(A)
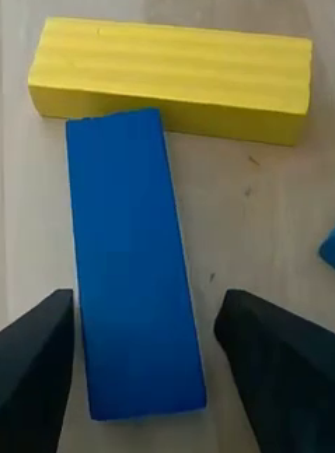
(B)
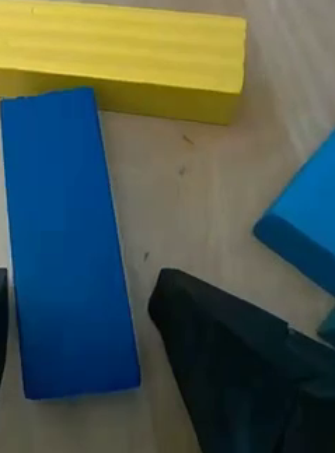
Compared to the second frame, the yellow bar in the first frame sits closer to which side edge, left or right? Right
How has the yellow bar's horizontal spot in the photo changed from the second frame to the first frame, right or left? Right
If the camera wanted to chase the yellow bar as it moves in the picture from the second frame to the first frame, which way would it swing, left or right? Right
